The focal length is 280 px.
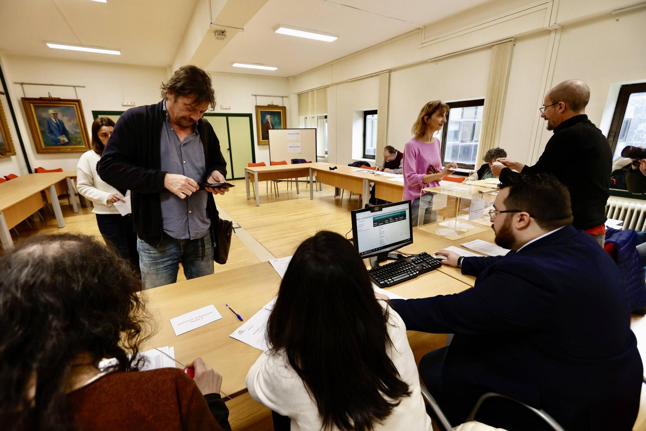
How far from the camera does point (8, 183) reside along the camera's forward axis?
4.44 m

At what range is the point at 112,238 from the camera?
222 cm

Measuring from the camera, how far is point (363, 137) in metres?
7.80

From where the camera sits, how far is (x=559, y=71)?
3.61m

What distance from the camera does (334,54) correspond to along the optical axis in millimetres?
6762

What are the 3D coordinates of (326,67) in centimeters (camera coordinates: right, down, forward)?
(10, -409, 782)

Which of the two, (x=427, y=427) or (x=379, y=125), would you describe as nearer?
(x=427, y=427)

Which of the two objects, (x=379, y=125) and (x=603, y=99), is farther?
(x=379, y=125)

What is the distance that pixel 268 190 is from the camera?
24.8ft

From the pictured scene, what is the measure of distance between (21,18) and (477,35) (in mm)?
6982

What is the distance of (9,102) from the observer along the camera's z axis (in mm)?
6230

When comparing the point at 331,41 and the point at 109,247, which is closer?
the point at 109,247

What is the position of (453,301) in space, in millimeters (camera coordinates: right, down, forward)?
(484, 318, 1051)

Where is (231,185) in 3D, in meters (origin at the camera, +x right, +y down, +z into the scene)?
(-0.50, -0.16, 1.54)

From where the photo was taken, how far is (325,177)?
6164 mm

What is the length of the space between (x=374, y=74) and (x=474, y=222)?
506 cm

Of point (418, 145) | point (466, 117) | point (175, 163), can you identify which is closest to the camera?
point (175, 163)

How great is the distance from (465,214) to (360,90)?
5.60m

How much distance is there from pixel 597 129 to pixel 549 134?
2.57 m

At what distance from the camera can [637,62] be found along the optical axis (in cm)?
301

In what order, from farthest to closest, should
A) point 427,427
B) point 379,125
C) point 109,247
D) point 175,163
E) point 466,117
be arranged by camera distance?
point 379,125 → point 466,117 → point 175,163 → point 427,427 → point 109,247

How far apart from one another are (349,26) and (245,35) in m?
1.95

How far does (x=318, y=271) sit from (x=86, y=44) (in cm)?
766
